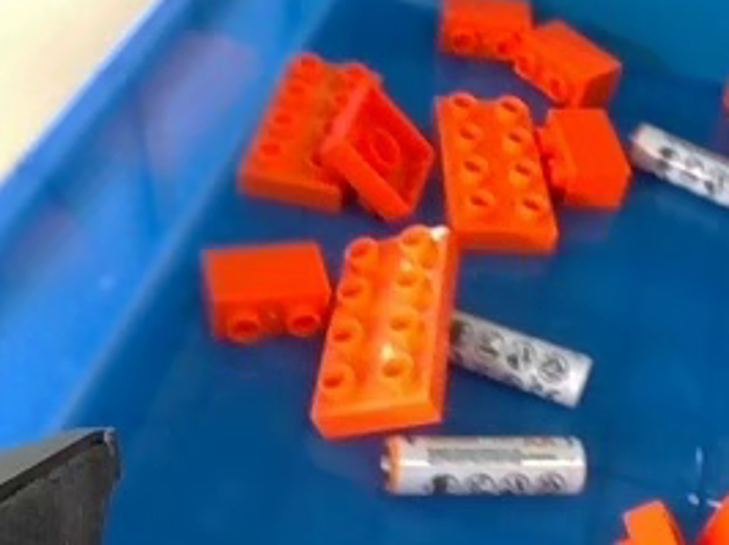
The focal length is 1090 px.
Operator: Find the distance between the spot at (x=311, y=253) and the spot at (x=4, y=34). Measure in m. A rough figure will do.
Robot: about 0.15m
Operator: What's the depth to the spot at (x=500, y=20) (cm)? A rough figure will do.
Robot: about 37cm
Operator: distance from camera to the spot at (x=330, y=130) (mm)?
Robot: about 322mm
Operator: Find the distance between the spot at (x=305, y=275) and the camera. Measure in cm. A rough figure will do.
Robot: about 27cm
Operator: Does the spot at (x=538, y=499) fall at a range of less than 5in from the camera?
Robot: nope
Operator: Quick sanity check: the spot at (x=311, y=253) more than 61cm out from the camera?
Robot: nope
